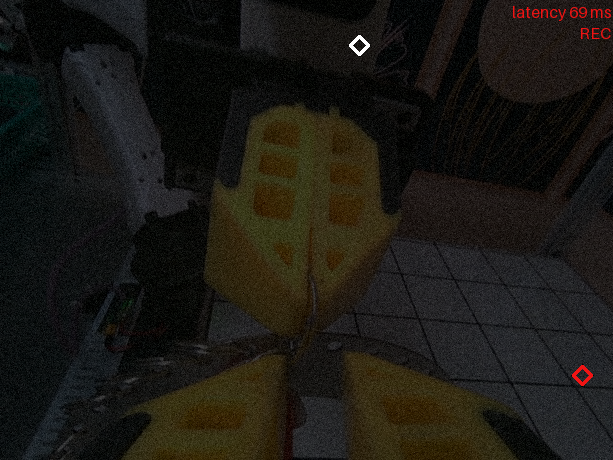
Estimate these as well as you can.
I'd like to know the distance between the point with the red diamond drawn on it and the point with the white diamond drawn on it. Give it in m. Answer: around 0.61 meters
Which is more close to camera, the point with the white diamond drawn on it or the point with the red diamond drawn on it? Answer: the point with the white diamond drawn on it
